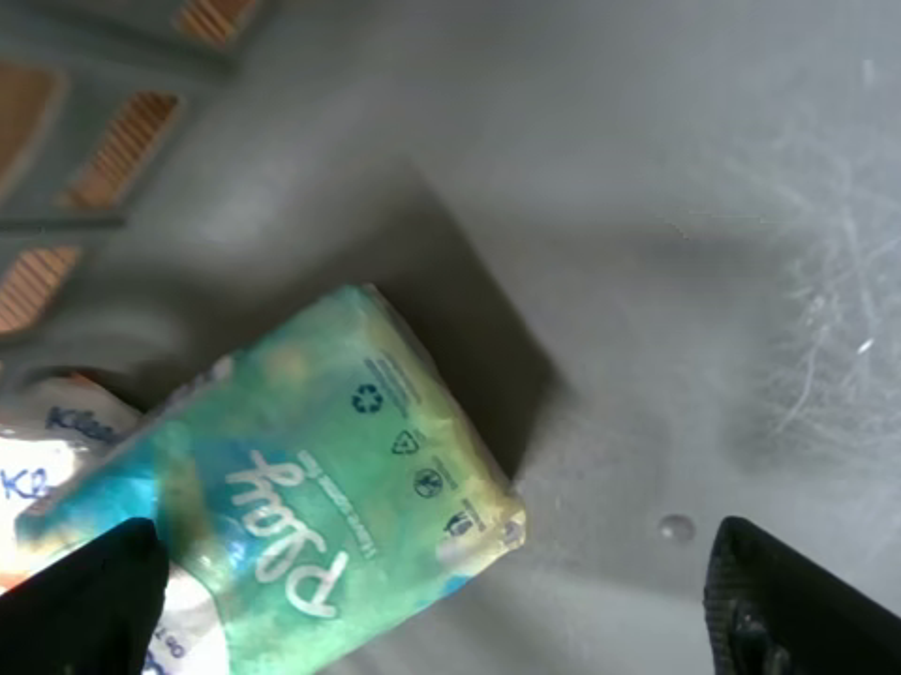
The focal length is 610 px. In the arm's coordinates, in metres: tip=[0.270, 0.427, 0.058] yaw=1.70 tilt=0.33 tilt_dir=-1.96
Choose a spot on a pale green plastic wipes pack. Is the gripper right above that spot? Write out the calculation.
Pale green plastic wipes pack: pixel (312, 477)
Spot straight below the gripper: (405, 547)
Error right in the image ~ -0.015 m
Error up in the image ~ 0.011 m
Image right, in the arm's axes = (cos(yaw), sin(yaw)) = (cos(1.70), sin(1.70)) = (-0.129, 0.992)
Image up, in the arm's axes = (-sin(yaw), cos(yaw)) = (-0.992, -0.129)
Move = error right * image right + error up * image up = -0.015 * (-0.129, 0.992) + 0.011 * (-0.992, -0.129) = (-0.009, -0.016) m
Goal = tip + move = (0.270, 0.427) + (-0.009, -0.016) = (0.261, 0.411) m
Distance to move = sqrt((-0.009)**2 + (-0.016)**2) = 0.018 m
Lined up (within 0.02 m)? 0.018 < 0.02, so yes
